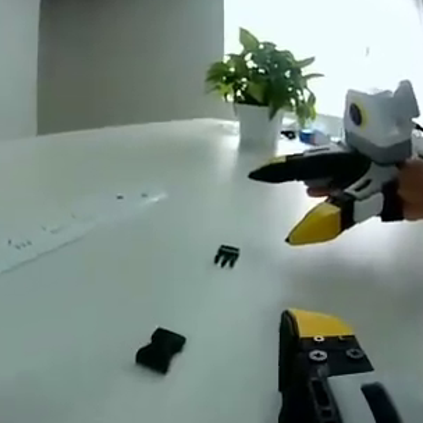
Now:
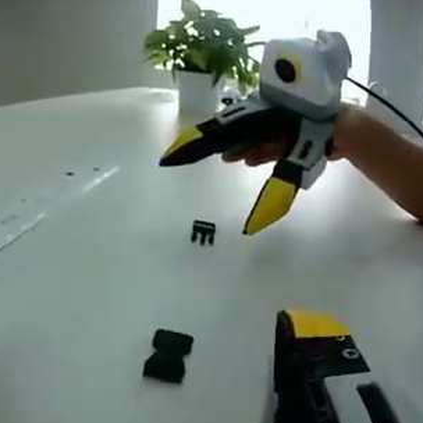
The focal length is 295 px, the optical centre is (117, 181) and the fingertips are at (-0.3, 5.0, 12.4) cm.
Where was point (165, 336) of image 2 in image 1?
[161, 334]
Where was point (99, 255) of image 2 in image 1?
[130, 266]
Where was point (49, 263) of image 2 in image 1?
[85, 268]
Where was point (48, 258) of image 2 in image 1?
[85, 263]
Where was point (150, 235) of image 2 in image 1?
[181, 255]
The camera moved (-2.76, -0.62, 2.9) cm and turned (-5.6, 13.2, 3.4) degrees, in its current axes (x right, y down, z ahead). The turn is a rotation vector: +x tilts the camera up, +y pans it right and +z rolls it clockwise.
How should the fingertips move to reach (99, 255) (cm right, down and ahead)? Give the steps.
In image 1: (130, 266)
Lens distortion: small
Without the rotation = (130, 266) rotated by (5.6, -13.2, -3.4) degrees = (66, 238)
Parallax in x = 66 − 99 = -33 px
Pixels from centre = 66 − 117 = -51 px
Depth = (focal length × move right − pixels from centre × move ahead) / parallax = (295 × (-2.76) − (-51) × 2.9) / (-33) = (-814.2 − (-147.9)) / (-33) = -666.3 / (-33) = 20.2 cm
Right of the camera = (x − centre x) × depth / focal length = (99 − 117) × 20.2 / 295 = -1.2 cm
Down from the camera = (y − centre y) × depth / focal length = (255 − 181) × 20.2 / 295 = 5.1 cm
Offset = (right, down, depth) − fingertips = (-1.2, 5.1, 20.2) − (-0.3, 5.0, 12.4) = (-0.9, 0.1, 7.8) cm
Between the fingers? no
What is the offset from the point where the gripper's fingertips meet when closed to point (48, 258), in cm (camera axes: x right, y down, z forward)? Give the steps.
In image 1: (85, 263)
Lens distortion: too large to triangulate
Depth ≈ 20.1 cm
Right of the camera ≈ -5.0 cm
Down from the camera ≈ 5.4 cm
Offset = (right, down, depth) − fingertips = (-5.0, 5.4, 20.1) − (-0.3, 5.0, 12.4) = (-4.7, 0.4, 7.7) cm
Between the fingers? no
